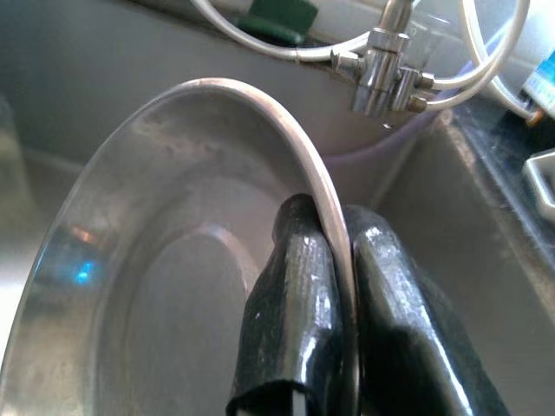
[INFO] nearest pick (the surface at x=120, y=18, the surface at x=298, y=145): The surface at x=298, y=145.
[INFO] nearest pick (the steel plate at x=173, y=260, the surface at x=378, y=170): The steel plate at x=173, y=260.
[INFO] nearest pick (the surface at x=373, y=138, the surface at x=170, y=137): The surface at x=170, y=137.
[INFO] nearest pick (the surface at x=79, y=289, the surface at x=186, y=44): The surface at x=79, y=289.
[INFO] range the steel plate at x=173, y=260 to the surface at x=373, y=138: 10.7 in.
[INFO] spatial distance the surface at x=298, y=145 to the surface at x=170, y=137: 3.6 in.
